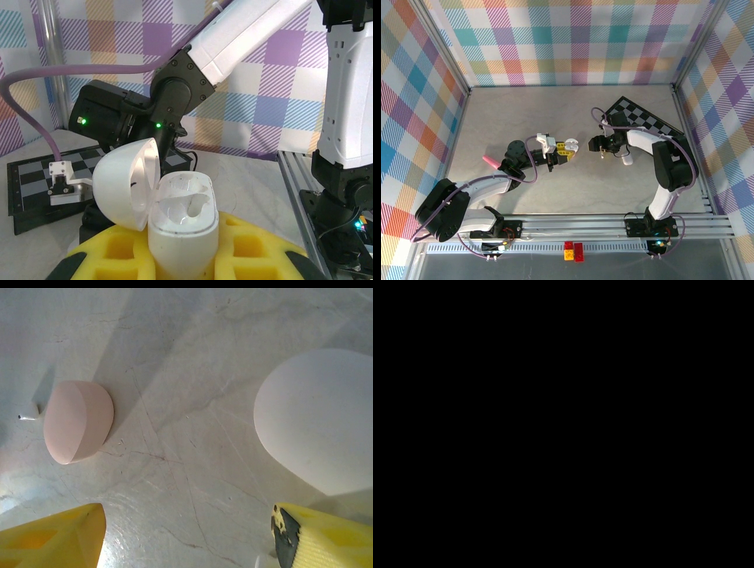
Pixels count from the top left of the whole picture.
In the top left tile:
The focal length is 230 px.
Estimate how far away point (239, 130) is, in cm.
71.4
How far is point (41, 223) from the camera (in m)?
0.379
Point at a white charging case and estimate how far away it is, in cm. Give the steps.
Pixel: (183, 224)
Edge pixels: (109, 152), (216, 251)
Size in the image = sqrt((216 - 109)^2 + (251 - 152)^2) = 146 px
Actual size: about 4.1 cm
Distance from the camera = focal length * actual size / size in the image = 230 * 4.1 / 146 = 6.5 cm
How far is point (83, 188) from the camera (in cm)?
28.3
